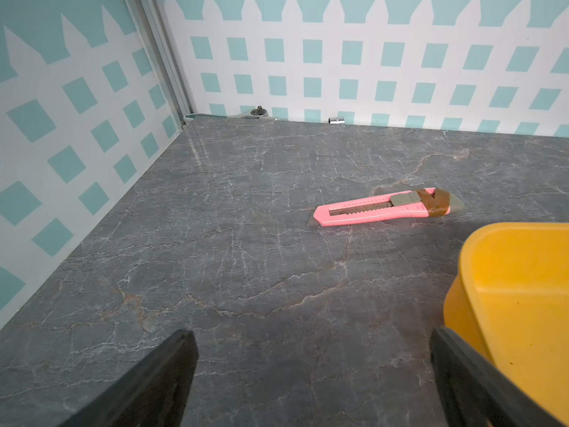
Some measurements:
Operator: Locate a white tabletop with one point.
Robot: I can't spot any white tabletop.
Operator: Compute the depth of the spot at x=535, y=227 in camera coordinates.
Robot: About 6 inches
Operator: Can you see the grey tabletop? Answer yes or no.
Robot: Yes
